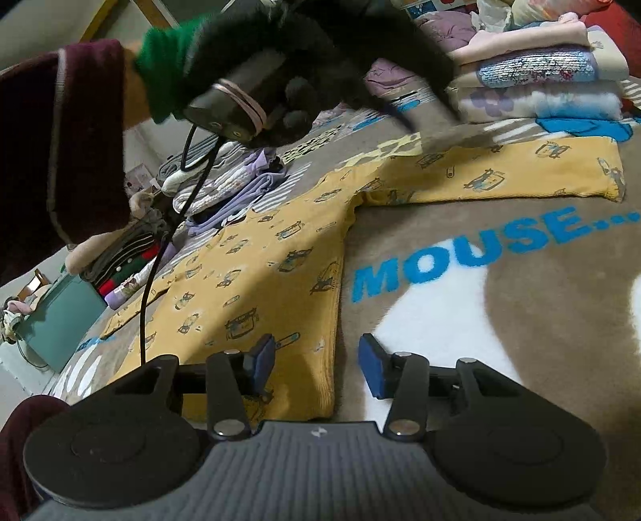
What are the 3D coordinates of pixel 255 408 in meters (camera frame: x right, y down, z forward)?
(-0.034, 0.077, 0.152)

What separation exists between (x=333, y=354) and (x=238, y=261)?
0.690 ft

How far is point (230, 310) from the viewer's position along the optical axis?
0.248 metres

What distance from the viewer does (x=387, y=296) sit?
0.535ft

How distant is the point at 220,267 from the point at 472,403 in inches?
12.94

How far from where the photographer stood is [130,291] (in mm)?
589

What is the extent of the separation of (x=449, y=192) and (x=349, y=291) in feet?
0.357

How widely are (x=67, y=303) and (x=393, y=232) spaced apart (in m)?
1.426

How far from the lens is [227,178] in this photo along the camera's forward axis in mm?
605

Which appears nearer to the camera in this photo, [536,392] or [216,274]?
[536,392]

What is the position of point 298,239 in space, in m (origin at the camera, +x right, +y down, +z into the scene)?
(-0.018, -0.029, 0.283)

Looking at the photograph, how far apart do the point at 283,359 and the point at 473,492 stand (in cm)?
14.2

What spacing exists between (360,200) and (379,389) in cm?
20.6

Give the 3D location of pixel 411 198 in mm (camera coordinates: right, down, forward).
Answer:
(76, -58, 226)

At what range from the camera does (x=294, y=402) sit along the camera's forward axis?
5.54 inches

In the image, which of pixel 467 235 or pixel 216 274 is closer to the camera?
pixel 467 235

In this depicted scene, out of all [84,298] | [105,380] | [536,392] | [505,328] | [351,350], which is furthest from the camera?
[84,298]

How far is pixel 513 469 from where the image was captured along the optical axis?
38mm

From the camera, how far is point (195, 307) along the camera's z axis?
294 mm

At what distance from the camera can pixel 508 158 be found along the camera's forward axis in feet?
0.638

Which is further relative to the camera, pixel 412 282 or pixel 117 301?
pixel 117 301

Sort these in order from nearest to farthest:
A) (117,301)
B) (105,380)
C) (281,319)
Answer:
(281,319) → (105,380) → (117,301)

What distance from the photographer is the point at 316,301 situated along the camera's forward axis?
0.193 meters
